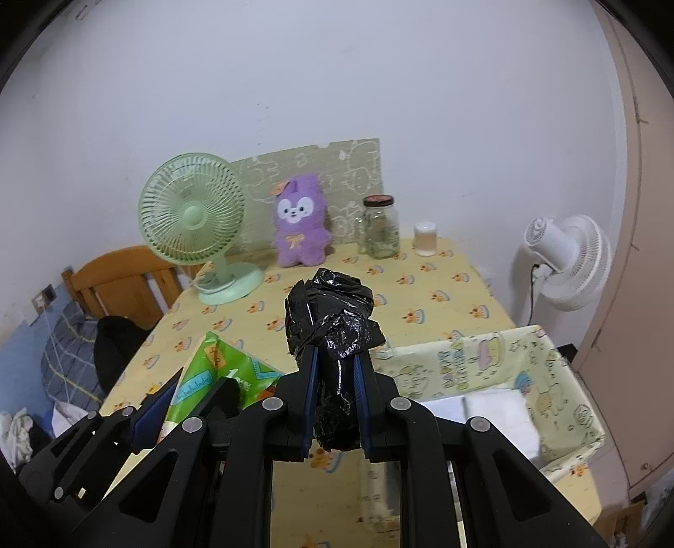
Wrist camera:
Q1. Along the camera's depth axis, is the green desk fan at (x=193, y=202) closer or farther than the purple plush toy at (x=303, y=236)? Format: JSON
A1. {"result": "closer"}

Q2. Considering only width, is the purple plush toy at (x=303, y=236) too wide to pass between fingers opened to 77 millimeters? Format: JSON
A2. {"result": true}

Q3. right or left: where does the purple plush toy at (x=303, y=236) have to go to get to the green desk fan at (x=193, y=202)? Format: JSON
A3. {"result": "left"}

